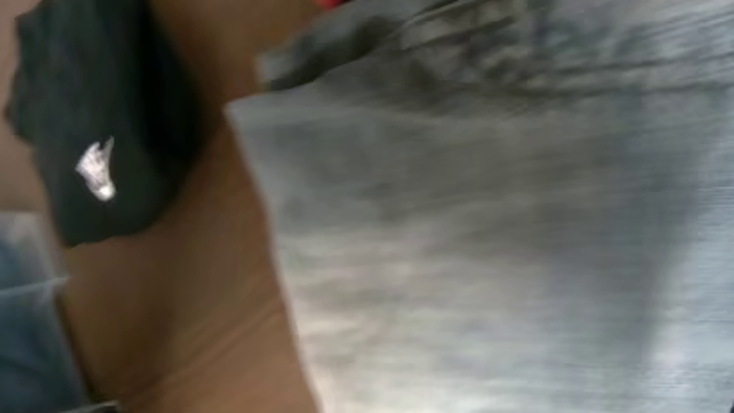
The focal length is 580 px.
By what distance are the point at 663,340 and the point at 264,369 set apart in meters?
0.226

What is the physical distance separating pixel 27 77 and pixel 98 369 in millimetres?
213

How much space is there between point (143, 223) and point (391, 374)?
0.222 m

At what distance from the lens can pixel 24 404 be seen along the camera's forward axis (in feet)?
1.326

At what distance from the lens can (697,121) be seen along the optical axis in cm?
13.6

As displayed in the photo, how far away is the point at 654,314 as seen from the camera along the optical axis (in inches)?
6.15

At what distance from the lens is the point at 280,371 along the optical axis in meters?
0.316

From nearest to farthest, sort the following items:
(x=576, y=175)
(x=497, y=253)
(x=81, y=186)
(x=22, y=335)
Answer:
(x=576, y=175), (x=497, y=253), (x=81, y=186), (x=22, y=335)

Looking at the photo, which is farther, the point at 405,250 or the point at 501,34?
the point at 405,250

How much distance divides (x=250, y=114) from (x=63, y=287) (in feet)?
1.066

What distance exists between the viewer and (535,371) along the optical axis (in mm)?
181

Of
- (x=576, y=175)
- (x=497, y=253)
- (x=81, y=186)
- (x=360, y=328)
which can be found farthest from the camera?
(x=81, y=186)

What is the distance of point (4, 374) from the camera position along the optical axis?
16.00 inches

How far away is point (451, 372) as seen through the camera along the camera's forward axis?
0.654ft

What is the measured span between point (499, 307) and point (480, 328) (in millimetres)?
11

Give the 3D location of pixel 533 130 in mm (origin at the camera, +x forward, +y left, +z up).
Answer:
(167, -49, 22)

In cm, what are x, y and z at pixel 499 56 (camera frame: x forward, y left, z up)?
(16.2, -3.8, 4.2)

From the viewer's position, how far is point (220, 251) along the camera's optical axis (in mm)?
342

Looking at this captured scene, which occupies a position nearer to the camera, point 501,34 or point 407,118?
point 501,34

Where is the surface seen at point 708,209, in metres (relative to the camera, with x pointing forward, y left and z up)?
(0.141, -0.087, -0.001)

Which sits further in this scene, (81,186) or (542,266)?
(81,186)

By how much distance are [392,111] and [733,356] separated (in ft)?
0.396

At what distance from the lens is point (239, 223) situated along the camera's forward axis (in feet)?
1.082
